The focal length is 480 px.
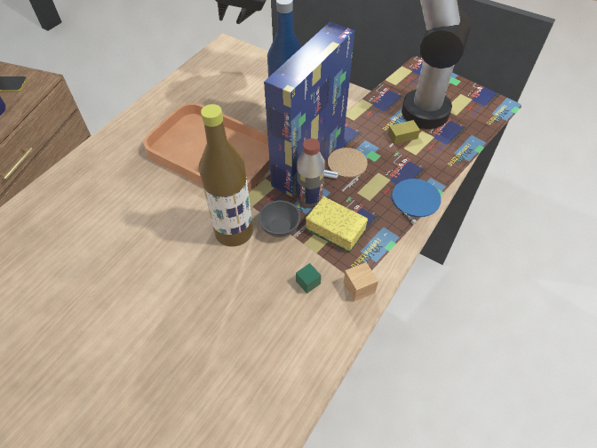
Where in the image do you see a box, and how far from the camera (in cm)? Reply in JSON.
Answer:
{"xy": [307, 102], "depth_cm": 85.4}

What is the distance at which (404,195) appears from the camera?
39.16 inches

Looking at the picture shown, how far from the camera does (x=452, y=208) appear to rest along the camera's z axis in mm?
1688

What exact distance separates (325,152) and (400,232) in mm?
241

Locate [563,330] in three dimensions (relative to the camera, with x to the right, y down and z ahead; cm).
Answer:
(96.1, 38.5, 177.9)

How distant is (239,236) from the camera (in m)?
0.91

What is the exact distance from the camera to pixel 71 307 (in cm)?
85.0

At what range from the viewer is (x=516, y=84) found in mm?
1249

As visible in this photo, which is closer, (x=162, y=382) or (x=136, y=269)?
(x=162, y=382)

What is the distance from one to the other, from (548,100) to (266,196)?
2.12m

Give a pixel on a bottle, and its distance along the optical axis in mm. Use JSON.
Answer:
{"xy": [224, 182], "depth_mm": 777}

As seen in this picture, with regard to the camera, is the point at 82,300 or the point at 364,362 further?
the point at 364,362

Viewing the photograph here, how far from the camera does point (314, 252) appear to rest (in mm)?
917

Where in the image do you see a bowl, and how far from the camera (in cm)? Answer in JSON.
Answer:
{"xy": [279, 219], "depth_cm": 95.9}

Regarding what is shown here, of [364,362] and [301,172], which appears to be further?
[364,362]

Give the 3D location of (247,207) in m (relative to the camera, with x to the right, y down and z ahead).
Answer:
(-0.092, -0.030, 0.867)

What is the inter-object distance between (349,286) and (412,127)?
1.405 ft

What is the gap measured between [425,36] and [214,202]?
1.736 feet

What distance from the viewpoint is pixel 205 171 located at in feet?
2.54

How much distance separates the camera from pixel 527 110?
2.48m

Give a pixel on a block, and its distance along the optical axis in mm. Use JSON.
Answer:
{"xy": [403, 132], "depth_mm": 1072}
